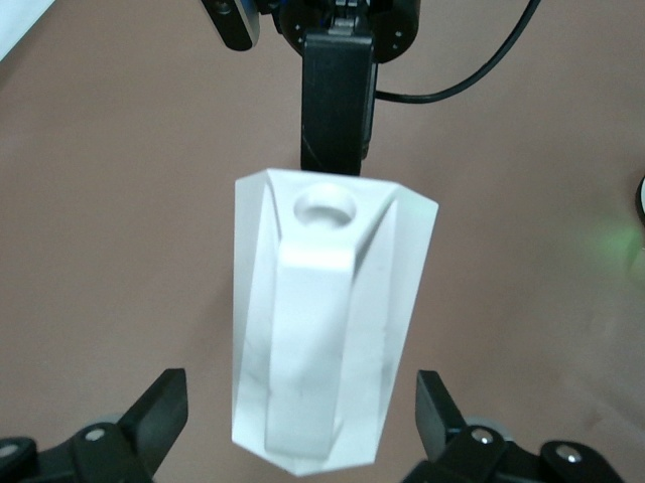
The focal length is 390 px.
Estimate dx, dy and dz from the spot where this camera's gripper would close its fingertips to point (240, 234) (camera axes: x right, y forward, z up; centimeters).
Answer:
(-2.9, 1.5, 6.7)

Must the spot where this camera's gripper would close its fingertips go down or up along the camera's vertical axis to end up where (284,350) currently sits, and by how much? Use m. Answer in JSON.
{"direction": "up", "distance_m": 0.020}

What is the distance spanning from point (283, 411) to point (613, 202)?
66.7 centimetres

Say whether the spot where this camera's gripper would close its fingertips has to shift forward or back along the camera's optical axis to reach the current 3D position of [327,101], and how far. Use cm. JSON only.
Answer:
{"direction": "forward", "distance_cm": 5.4}

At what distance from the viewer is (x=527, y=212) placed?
0.602 metres

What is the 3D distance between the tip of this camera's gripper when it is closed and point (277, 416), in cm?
1.4

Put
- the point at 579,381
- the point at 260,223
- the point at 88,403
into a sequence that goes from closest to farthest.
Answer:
1. the point at 260,223
2. the point at 88,403
3. the point at 579,381

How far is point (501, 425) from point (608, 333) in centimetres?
21.7

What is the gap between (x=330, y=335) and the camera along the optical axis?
154 millimetres

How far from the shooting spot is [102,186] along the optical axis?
1.858ft

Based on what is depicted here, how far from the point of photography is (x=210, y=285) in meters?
0.559

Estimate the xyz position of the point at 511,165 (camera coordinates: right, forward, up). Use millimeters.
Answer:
(292, 611, 127)

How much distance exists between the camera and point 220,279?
0.561 m

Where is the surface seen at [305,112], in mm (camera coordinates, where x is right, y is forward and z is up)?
(-11, 223, 76)

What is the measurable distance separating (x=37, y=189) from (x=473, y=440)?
0.658 meters

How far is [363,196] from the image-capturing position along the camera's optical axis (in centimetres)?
16.5

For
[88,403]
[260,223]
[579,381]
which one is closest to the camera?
[260,223]

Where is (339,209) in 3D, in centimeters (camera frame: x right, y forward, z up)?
(0.6, 16.2, 1.5)

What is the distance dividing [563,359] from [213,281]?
1.739ft

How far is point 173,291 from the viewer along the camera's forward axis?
55.4 centimetres

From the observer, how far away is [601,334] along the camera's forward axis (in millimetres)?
586

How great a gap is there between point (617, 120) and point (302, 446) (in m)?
0.732

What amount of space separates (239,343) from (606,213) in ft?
2.151

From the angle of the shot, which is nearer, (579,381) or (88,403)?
(88,403)

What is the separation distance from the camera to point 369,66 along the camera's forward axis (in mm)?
210

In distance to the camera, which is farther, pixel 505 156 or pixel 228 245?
pixel 505 156

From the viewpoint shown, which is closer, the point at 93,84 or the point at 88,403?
the point at 88,403
